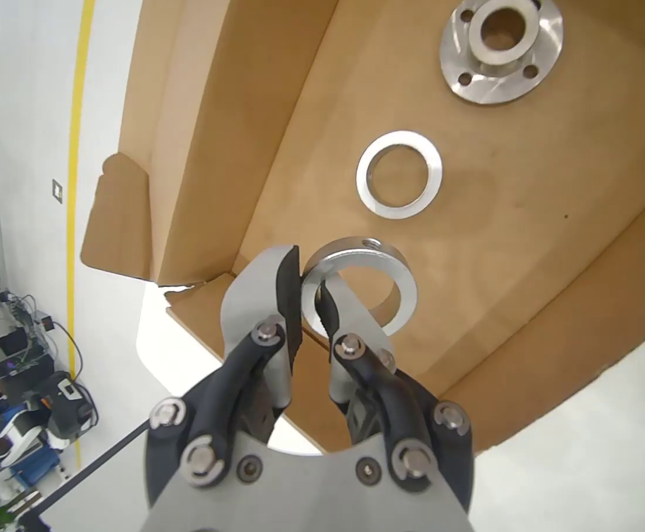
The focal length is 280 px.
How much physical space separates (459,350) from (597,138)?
0.449ft

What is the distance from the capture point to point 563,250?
14.9cm

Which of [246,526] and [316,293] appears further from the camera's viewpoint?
[316,293]

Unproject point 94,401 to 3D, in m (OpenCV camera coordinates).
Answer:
(-2.131, 1.267, 2.386)

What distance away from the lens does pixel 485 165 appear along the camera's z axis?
156 millimetres

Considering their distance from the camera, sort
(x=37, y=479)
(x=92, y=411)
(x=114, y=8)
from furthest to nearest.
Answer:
(x=37, y=479) > (x=92, y=411) > (x=114, y=8)

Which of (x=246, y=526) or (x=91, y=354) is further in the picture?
(x=91, y=354)

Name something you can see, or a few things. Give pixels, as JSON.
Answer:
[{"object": "collar ring", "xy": [357, 254]}, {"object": "flat ring", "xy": [400, 137]}]

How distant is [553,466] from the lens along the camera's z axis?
18.6cm

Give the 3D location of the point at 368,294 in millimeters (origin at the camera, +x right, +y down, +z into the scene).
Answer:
(33, 21, 206)

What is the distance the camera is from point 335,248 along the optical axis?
11.9cm

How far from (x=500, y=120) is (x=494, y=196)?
4.0 cm

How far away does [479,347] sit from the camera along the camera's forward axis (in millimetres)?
181

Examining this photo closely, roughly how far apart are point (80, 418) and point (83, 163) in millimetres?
2336

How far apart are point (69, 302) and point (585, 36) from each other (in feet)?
9.380

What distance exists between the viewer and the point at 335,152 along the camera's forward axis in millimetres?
191

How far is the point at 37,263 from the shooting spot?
208.9 cm

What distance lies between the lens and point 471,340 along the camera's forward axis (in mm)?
182
